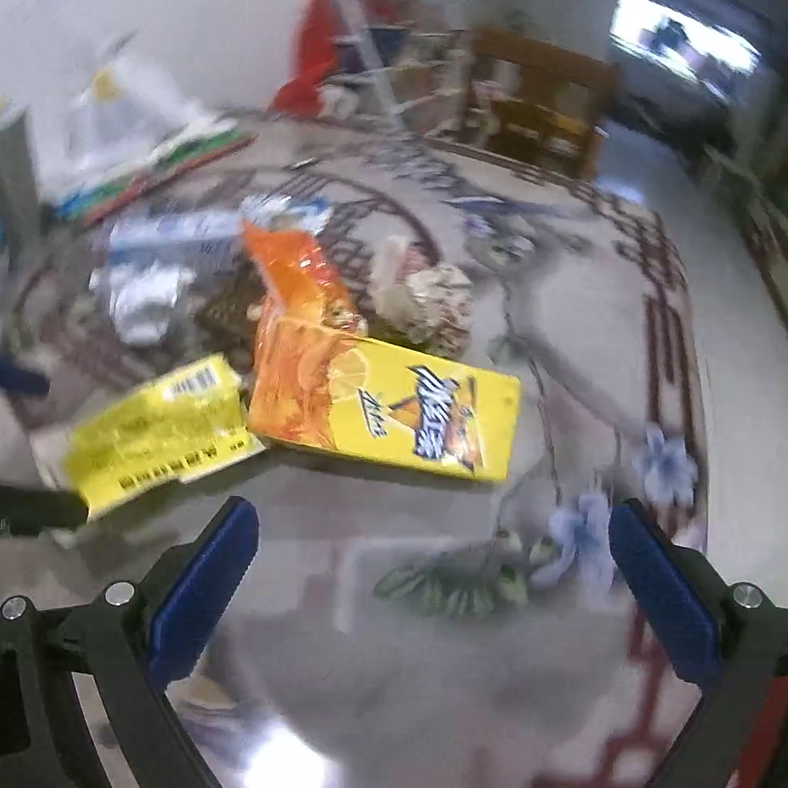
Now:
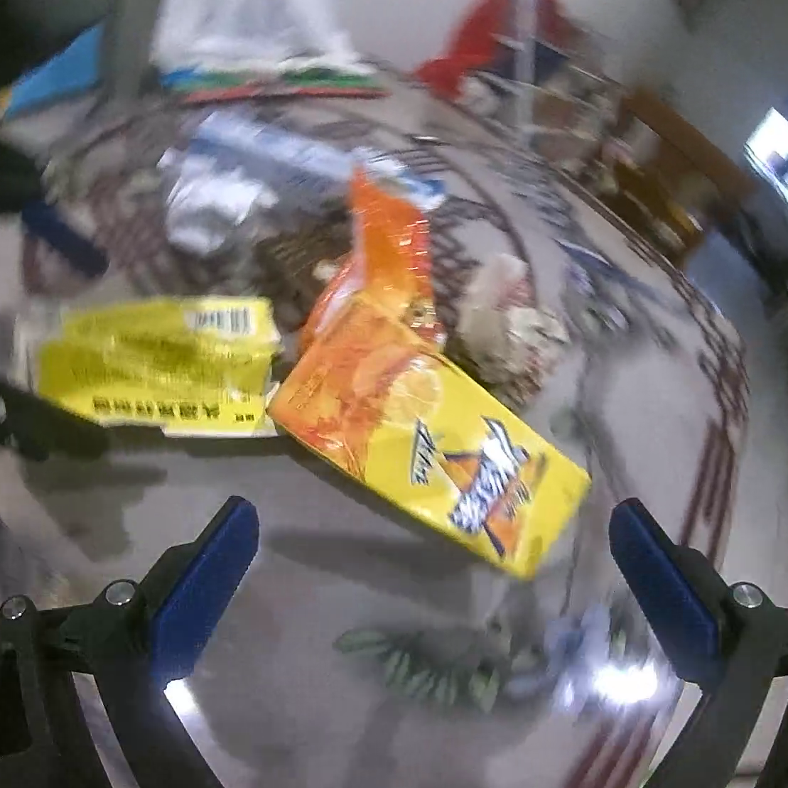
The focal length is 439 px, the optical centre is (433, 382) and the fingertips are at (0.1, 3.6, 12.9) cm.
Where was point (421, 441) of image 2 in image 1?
[367, 403]
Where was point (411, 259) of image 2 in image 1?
[315, 274]
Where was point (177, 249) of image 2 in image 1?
[135, 347]
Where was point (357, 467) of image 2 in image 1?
[328, 442]
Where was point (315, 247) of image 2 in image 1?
[242, 297]
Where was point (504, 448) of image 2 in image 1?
[435, 384]
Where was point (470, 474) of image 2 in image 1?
[416, 414]
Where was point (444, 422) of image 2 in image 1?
[379, 383]
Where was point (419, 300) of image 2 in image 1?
[333, 302]
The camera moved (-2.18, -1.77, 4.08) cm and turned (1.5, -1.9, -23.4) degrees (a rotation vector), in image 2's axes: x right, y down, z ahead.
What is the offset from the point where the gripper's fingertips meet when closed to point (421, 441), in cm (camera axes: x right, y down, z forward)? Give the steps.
Match in image 1: (367, 403)
Lens distortion: small
Without the rotation = (367, 403) rotated by (-1.5, 1.9, 23.4) degrees = (376, 389)
Parallax in y = 389 − 441 = -52 px
Pixels from centre = 389 − 382 = 7 px
Depth = (focal length × move down − pixels from centre × move ahead) / parallax = (439 × (-1.77) − 7 × 4.08) / (-52) = (-777.03 − 28.56) / (-52) = -805.59 / (-52) = 15.5 cm
Right of the camera = (x − centre x) × depth / focal length = (421 − 433) × 15.5 / 439 = -0.4 cm
Down from the camera = (y − centre y) × depth / focal length = (441 − 382) × 15.5 / 439 = 2.1 cm
From the fingertips = (right, down, depth) − fingertips = (-0.4, 2.1, 15.5) − (0.1, 3.6, 12.9) = (-0.5, -1.5, 2.6) cm
Between the fingers? no
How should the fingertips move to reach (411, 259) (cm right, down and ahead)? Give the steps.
Match in image 1: (315, 274)
Lens distortion: too large to triangulate
Depth by eye ≈ 20.5 cm
Right of the camera ≈ -1.0 cm
Down from the camera ≈ -5.9 cm
From the fingertips = (right, down, depth) − fingertips = (-1.0, -5.9, 20.5) − (0.1, 3.6, 12.9) = (-1.1, -9.5, 7.6) cm
Between the fingers? no
